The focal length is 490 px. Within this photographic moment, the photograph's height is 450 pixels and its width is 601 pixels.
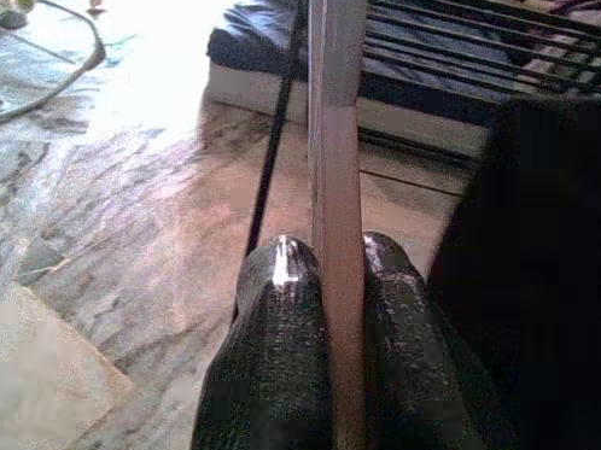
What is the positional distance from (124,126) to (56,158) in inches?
7.96

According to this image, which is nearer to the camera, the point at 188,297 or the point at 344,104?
the point at 344,104

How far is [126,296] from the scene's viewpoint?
920 millimetres

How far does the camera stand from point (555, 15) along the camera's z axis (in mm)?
1197

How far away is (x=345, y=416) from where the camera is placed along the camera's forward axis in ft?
0.218

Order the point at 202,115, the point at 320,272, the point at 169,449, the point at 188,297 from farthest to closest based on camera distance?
1. the point at 202,115
2. the point at 188,297
3. the point at 169,449
4. the point at 320,272

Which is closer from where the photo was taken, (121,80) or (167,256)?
(167,256)

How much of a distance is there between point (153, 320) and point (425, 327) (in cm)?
89.0

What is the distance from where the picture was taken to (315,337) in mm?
64

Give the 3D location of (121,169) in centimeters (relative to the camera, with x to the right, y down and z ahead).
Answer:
(-42.7, -13.3, 116.0)

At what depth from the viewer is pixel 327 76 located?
0.081 metres

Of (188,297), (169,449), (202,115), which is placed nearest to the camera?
(169,449)

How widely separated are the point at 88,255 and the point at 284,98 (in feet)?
1.803

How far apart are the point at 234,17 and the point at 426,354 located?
1.438m

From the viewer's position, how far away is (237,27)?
131.3 centimetres

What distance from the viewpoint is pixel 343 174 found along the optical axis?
0.261 ft

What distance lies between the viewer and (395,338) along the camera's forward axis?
64 mm

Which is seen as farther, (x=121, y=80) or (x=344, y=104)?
(x=121, y=80)

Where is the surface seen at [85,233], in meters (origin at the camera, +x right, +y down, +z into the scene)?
(-0.447, 0.017, 1.008)

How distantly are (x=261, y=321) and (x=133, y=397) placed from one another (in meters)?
0.819

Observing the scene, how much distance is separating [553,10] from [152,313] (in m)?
1.173

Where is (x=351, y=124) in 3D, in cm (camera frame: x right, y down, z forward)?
(0.9, -1.7, 8.3)

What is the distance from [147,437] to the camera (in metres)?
0.754
